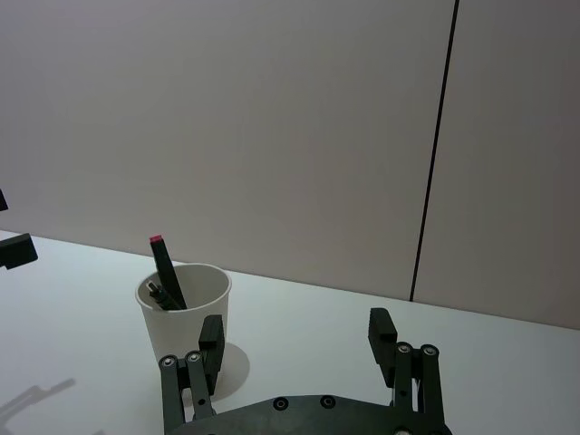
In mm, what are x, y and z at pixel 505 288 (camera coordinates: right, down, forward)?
(304, 99, 494)

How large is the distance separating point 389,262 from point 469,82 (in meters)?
0.26

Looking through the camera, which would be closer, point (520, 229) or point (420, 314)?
point (520, 229)

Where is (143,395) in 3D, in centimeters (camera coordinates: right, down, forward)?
(-14.8, 18.3, 36.3)

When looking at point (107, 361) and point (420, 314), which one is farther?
point (420, 314)

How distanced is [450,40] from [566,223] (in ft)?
0.88

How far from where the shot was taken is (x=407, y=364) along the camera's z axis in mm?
139

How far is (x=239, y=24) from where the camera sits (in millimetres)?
475

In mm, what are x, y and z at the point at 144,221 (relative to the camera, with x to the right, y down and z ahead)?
(-255, 6, 634)

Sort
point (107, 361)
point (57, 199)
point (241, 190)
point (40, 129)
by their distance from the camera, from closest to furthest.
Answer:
point (107, 361) < point (241, 190) < point (40, 129) < point (57, 199)

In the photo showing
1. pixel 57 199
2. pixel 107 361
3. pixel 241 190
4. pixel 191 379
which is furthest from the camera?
pixel 57 199

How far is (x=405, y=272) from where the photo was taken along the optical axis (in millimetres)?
531

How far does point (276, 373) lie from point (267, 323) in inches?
3.58

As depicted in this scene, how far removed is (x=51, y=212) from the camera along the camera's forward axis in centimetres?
68.6

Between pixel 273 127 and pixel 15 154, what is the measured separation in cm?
50.8

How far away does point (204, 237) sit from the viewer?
611mm

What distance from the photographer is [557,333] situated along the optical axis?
47.5 cm

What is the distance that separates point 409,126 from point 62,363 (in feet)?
1.65

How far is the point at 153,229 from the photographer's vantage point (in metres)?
0.63

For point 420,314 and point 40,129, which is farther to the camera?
point 40,129

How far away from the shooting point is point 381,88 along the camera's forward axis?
454 mm

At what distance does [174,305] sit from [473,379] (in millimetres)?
339

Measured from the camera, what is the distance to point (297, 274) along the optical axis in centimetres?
58.4
